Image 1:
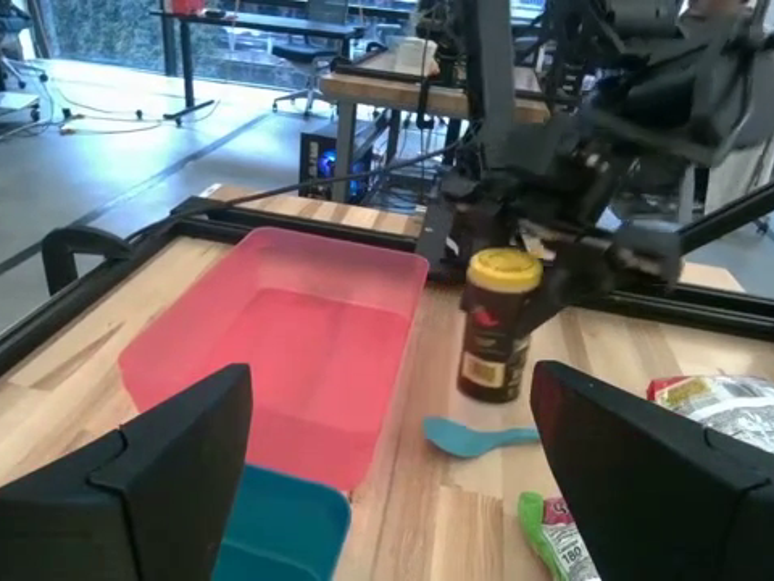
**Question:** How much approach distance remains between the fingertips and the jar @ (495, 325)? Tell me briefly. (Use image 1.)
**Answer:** 24.6 centimeters forward.

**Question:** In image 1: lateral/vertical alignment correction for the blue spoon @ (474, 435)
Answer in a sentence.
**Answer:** The offset is 8.4 centimeters right and 18.6 centimeters down.

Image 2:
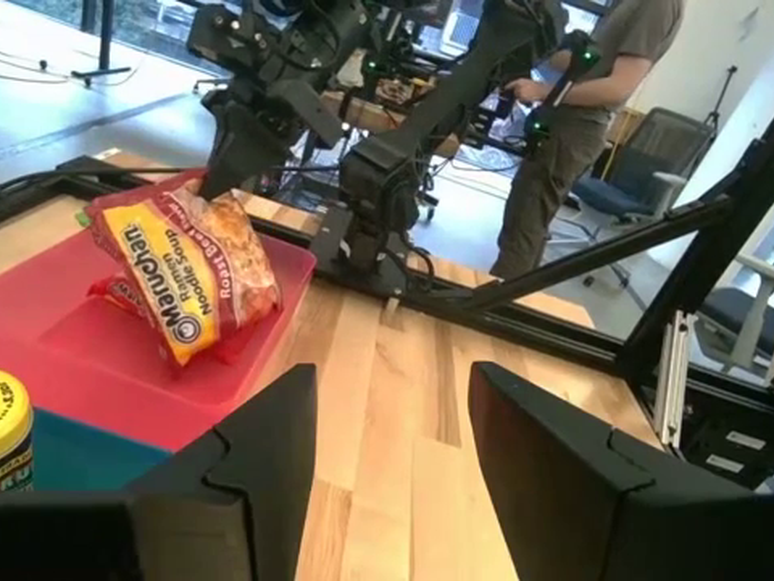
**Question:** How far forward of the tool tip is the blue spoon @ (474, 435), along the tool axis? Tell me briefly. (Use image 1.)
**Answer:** Close to 25.0 centimeters.

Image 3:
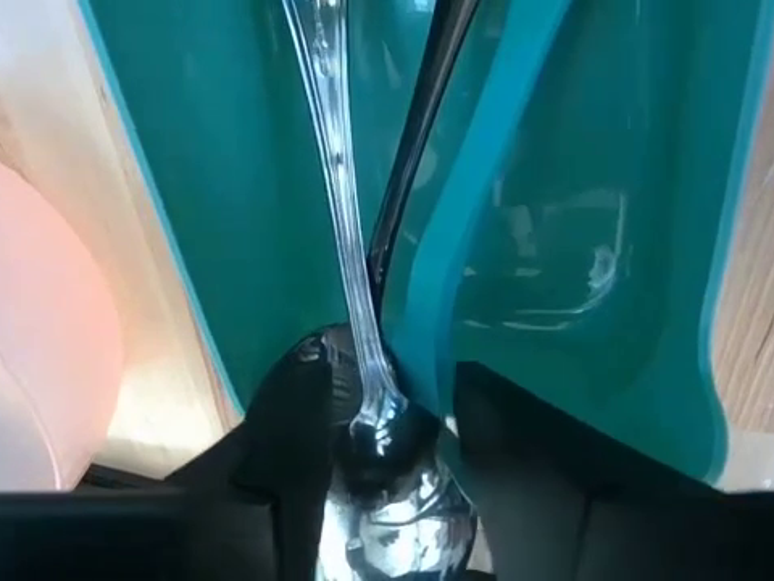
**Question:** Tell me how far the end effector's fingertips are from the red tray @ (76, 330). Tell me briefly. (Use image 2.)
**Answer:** 39.6 centimeters from the fingertips.

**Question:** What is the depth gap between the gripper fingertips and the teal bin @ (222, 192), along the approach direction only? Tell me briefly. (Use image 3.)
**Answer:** 1.3 centimeters.

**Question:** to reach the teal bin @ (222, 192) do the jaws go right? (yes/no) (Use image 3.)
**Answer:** no

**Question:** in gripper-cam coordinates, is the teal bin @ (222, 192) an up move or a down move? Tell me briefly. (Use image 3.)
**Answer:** Up, as the camera sees it.

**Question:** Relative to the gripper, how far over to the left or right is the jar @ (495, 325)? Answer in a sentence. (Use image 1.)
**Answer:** I'd say 9.0 centimeters right.

